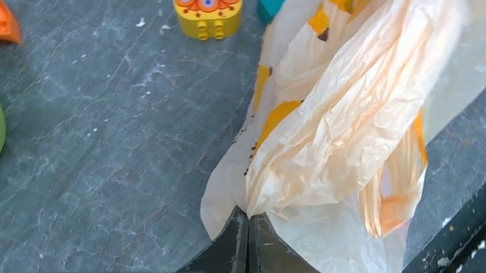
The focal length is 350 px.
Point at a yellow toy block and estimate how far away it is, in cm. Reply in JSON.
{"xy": [207, 2], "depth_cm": 32.1}
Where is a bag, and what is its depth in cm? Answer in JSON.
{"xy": [365, 82], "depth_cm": 12.2}
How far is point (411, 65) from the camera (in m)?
0.121
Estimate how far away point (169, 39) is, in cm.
34.6
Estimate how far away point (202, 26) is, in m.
0.323
